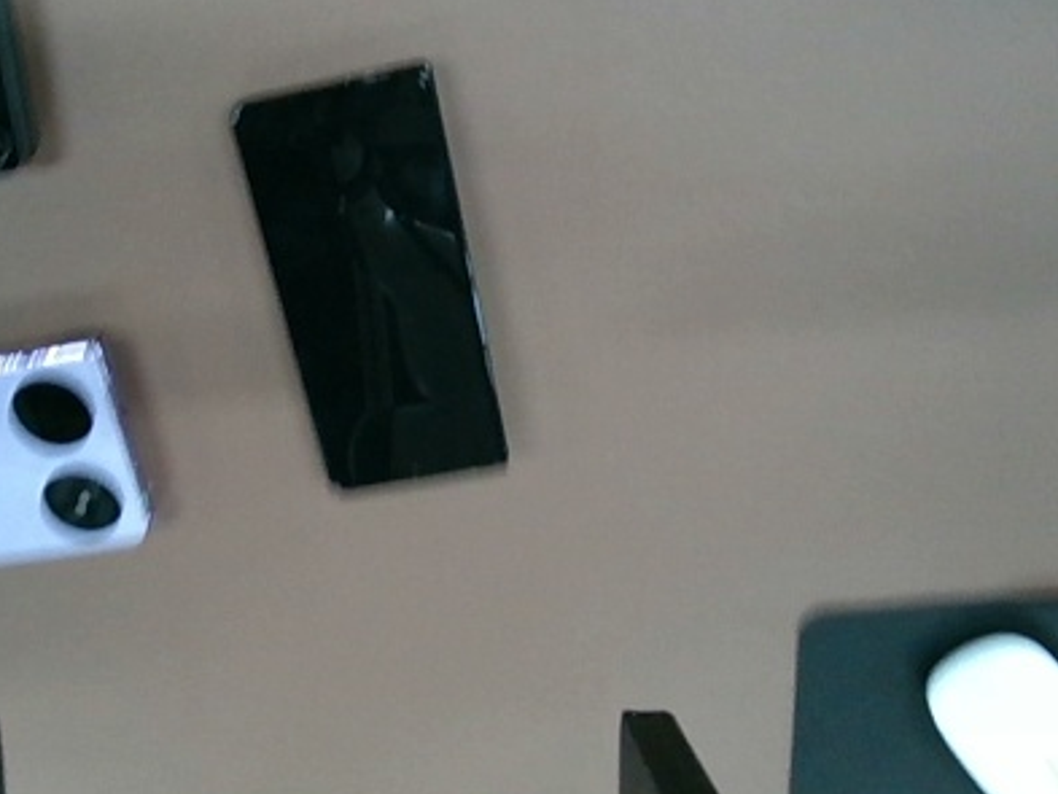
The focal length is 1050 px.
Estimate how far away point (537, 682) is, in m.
0.462
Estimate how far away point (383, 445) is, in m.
0.411
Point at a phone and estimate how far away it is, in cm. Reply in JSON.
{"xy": [348, 165], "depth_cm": 36.7}
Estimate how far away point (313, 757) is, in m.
0.481
